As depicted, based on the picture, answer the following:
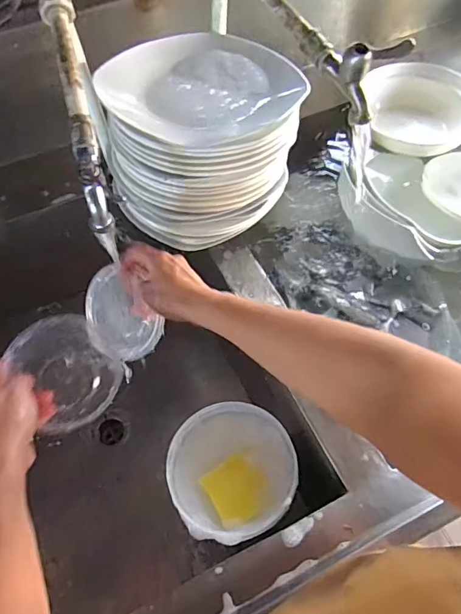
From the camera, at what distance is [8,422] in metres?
0.40

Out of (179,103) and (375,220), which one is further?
(375,220)

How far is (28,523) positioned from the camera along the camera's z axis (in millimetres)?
382

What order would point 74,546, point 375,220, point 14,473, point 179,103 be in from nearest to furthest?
point 14,473, point 179,103, point 375,220, point 74,546

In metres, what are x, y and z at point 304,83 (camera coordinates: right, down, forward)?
(0.093, -0.281, 0.599)

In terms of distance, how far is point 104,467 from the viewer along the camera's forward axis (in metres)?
0.83

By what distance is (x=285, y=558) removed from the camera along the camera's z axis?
501mm

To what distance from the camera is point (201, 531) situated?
558 mm

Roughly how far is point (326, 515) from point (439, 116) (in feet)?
2.41

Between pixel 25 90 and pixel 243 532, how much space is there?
0.78m

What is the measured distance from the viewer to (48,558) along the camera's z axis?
75.0cm

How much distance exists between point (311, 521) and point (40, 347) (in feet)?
1.13

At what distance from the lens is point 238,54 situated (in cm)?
64.5

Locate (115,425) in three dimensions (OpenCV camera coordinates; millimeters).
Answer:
(-210, 217, 867)

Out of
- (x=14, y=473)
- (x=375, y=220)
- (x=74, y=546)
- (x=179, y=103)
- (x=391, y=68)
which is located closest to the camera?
(x=14, y=473)

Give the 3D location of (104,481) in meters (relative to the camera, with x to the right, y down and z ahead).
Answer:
(-0.218, 0.300, 0.820)

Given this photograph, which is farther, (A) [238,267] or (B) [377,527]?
(A) [238,267]

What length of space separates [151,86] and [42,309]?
535 millimetres

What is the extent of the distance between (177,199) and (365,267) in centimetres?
29.4

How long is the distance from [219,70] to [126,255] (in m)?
0.29

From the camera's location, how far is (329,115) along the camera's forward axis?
30.04 inches

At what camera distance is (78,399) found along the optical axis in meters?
0.49

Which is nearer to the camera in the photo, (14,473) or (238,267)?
(14,473)
